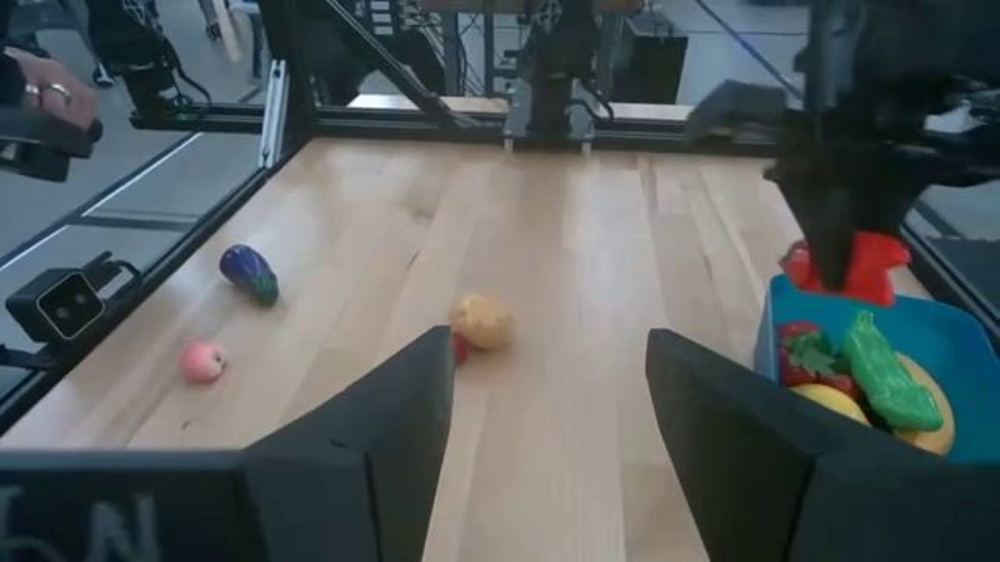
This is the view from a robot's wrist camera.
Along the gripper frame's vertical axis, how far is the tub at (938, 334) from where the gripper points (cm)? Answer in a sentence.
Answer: It's 10.3 centimetres down in the gripper's frame.
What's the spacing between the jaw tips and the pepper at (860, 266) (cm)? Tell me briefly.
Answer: Around 24.6 centimetres, I'd say.
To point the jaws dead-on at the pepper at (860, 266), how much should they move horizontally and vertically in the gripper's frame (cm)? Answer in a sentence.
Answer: You'd move 18.4 centimetres right and 3.3 centimetres down.
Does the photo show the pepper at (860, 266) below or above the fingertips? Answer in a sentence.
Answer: The pepper at (860, 266) appears above the fingertips in the photo.
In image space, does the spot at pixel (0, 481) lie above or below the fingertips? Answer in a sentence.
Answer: In the image, the spot at pixel (0, 481) is below the fingertips.
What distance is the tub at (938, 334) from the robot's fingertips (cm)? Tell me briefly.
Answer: Something like 38.0 centimetres.
